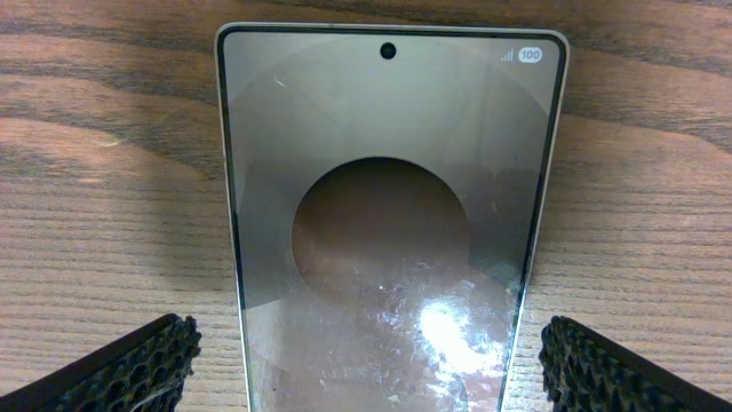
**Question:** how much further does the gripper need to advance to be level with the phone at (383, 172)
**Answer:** Still 1.3 cm.

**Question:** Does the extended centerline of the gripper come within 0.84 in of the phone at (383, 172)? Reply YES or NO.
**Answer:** NO

